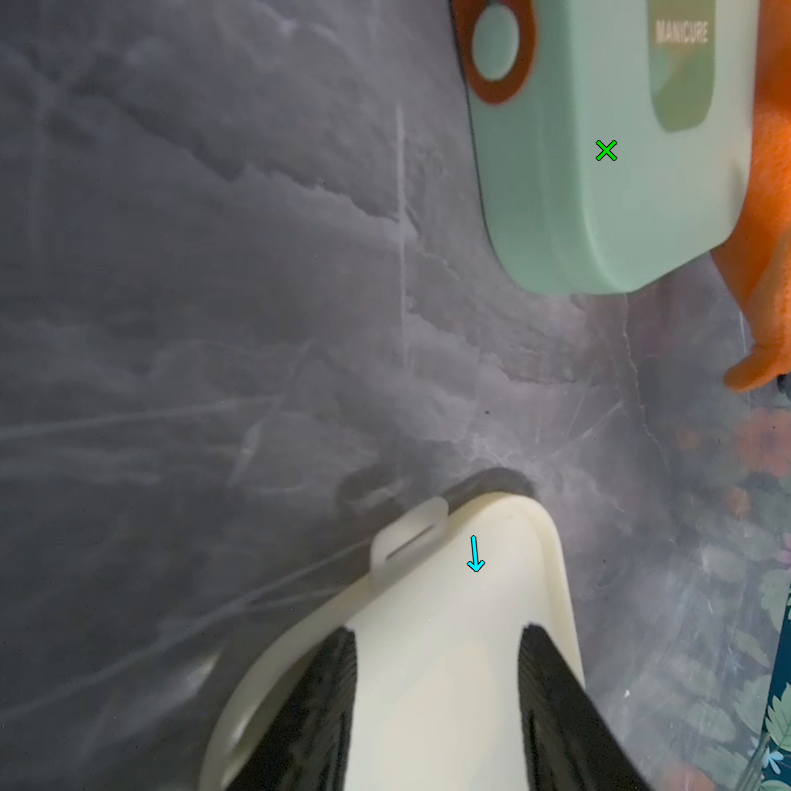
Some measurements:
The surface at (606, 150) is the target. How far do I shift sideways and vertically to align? right 3.4 cm; up 9.0 cm
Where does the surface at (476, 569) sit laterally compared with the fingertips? right 0.8 cm
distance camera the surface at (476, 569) 12.4 cm
